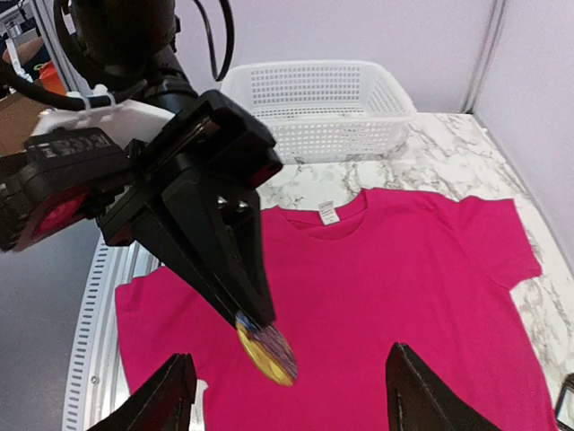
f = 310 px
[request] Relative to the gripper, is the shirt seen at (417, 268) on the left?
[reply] nope
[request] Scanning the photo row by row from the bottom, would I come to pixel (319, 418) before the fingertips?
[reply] yep
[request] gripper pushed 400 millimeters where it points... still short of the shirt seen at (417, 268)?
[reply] nope
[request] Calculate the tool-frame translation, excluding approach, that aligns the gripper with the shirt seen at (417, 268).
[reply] 201 millimeters to the right, 166 millimeters down
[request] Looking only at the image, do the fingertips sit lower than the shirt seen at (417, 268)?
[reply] yep
